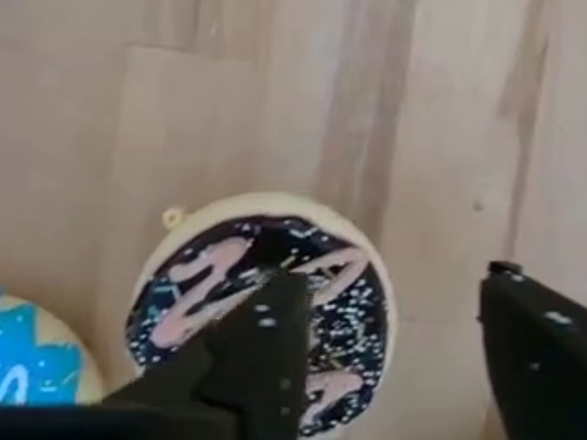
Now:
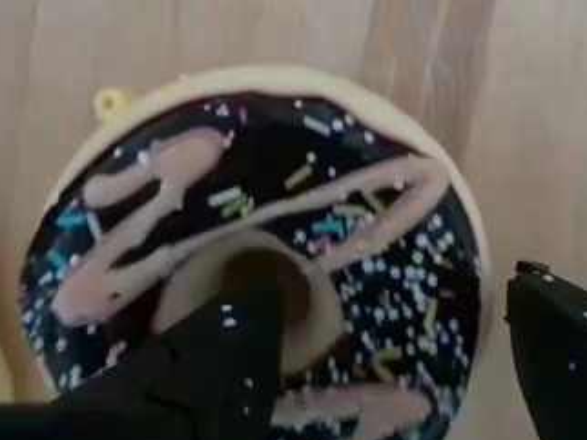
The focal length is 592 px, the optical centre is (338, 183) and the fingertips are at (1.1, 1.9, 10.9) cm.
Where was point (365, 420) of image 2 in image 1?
[327, 391]
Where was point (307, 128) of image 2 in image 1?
[292, 235]
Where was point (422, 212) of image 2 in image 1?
[354, 277]
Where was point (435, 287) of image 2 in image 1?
[363, 317]
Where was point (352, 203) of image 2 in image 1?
[317, 274]
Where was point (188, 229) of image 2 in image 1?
[228, 291]
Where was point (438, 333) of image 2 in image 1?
[365, 341]
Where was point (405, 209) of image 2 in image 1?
[345, 276]
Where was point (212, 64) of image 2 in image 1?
[230, 191]
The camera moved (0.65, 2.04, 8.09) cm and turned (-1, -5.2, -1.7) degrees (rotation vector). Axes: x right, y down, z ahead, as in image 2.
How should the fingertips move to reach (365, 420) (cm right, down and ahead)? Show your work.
Same point in image 1: (327, 391)
Lens distortion: small
With the camera's turn undone = (327, 391) rotated by (1, 5.2, 1.7) degrees = (375, 380)
Disparity in y = 380 - 420 = -40 px
Pixels from centre = 380 - 183 = 197 px
Depth = (focal length * move down - pixels from centre * move ahead) / disparity = (592 * 2.04 - 197 * 8.09) / (-40) = (1207.68 - 1593.73) / (-40) = -386.05 / (-40) = 9.7 cm
Right of the camera = (x - centre x) * depth / focal length = (365 - 338) * 9.7 / 592 = 0.4 cm
Down from the camera = (y - centre y) * depth / focal length = (420 - 183) * 9.7 / 592 = 3.9 cm
From the fingertips = (right, down, depth) - fingertips = (0.4, 3.9, 9.7) - (1.1, 1.9, 10.9) = (-0.7, 2.0, -1.2) cm
Between the fingers? maybe
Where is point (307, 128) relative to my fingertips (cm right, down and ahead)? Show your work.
Same point in image 1: (292, 235)
Lens distortion: small
With the camera's turn undone = (292, 235) rotated by (1, 5.2, 1.7) degrees = (344, 224)
Disparity in y = 224 - 128 = 96 px
Pixels from centre = 224 - 183 = 41 px
Depth = (focal length * move down - pixels from centre * move ahead) / disparity = (592 * 2.04 - 41 * 8.09) / 96 = (1207.68 - 331.69) / 96 = 875.99 / 96 = 9.1 cm
Right of the camera = (x - centre x) * depth / focal length = (307 - 338) * 9.1 / 592 = -0.5 cm
Down from the camera = (y - centre y) * depth / focal length = (128 - 183) * 9.1 / 592 = -0.8 cm
From the fingertips = (right, down, depth) - fingertips = (-0.5, -0.8, 9.1) - (1.1, 1.9, 10.9) = (-1.6, -2.7, -1.8) cm
Between the fingers? no
